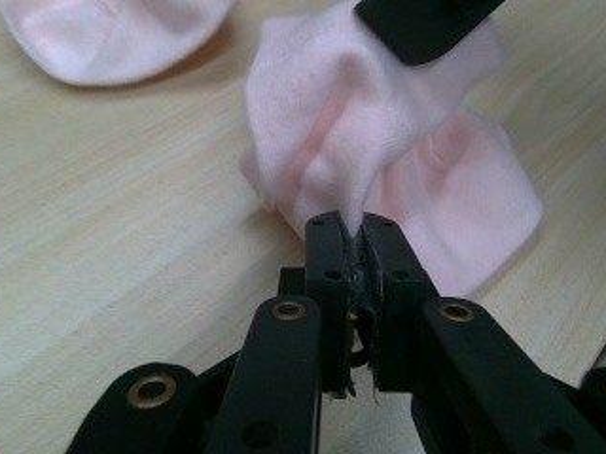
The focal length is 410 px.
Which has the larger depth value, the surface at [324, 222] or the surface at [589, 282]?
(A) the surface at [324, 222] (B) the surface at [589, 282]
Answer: B
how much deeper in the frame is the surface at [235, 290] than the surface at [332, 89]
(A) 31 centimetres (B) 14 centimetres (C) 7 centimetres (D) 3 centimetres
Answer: D
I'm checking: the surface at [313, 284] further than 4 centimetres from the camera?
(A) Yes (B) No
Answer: A
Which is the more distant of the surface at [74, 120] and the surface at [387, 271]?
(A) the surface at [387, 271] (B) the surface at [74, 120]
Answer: B
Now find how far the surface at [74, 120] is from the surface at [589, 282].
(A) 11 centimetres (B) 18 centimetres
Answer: B
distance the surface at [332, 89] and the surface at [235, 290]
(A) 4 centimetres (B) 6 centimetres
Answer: B
